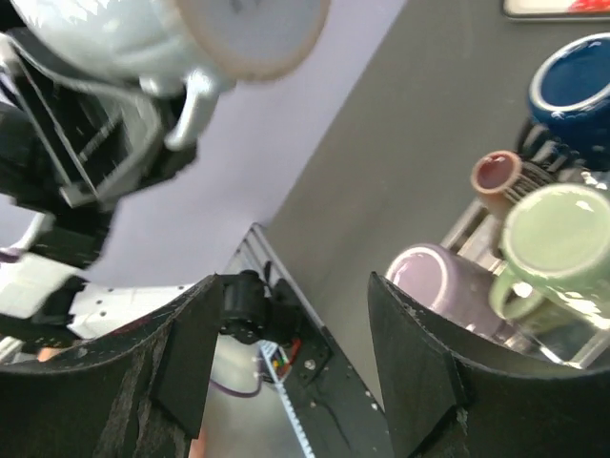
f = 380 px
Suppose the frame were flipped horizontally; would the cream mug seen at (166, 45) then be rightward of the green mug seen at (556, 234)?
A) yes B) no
A)
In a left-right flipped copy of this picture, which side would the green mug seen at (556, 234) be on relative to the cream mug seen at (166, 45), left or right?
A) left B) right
A)
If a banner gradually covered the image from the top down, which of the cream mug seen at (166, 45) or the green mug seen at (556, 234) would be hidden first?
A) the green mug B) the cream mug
B)
